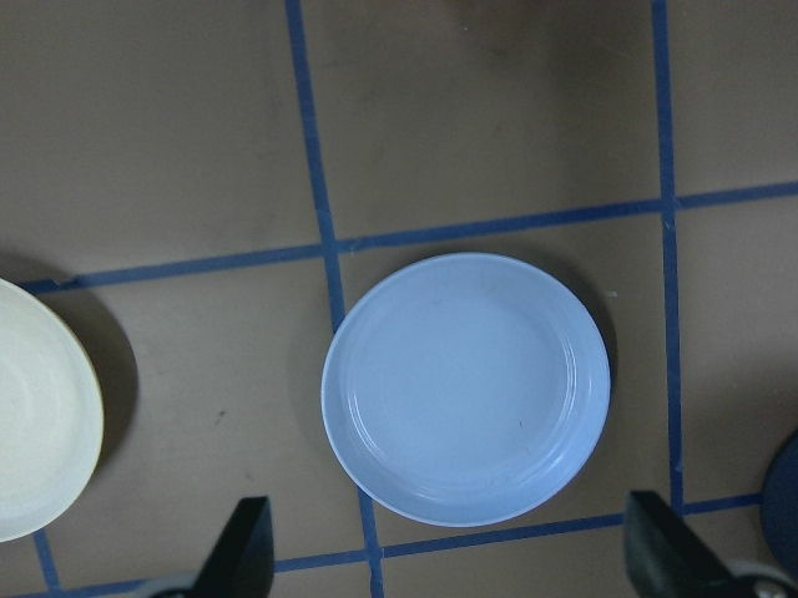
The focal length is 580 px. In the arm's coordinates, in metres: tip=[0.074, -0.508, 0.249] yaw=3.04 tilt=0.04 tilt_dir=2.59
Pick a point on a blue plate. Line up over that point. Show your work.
Blue plate: at (466, 379)
Spot straight below the gripper: (407, 335)
Gap right in the picture: about 0.042 m
Gap up in the picture: about -0.035 m
Picture right, in the arm's axes = (cos(yaw), sin(yaw)) = (cos(3.04), sin(3.04)) = (-0.995, 0.101)
Picture up, in the arm's axes = (-sin(yaw), cos(yaw)) = (-0.101, -0.995)
Move = gap right * picture right + gap up * picture up = 0.042 * (-0.995, 0.101) + (-0.035) * (-0.101, -0.995) = (-0.038, 0.039) m
New position = tip + move = (0.074, -0.508) + (-0.038, 0.039) = (0.036, -0.469) m
Distance to move = sqrt((-0.038)^2 + 0.039^2) = 0.054 m
Lined up already (within 0.02 m)? 0.054 >= 0.02, so no
